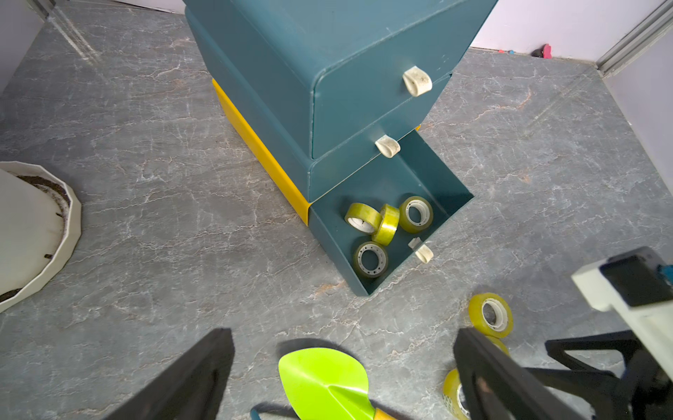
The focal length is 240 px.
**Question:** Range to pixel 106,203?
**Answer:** 0.294 meters.

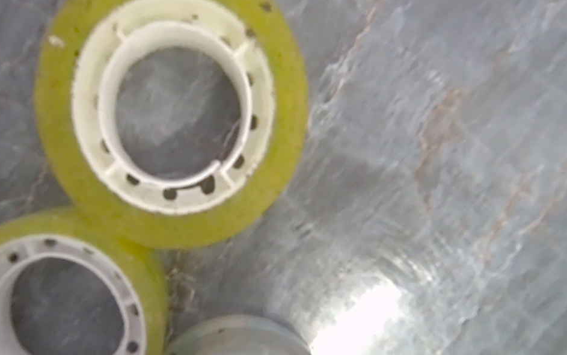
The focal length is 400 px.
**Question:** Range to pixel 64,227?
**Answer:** 0.068 meters.

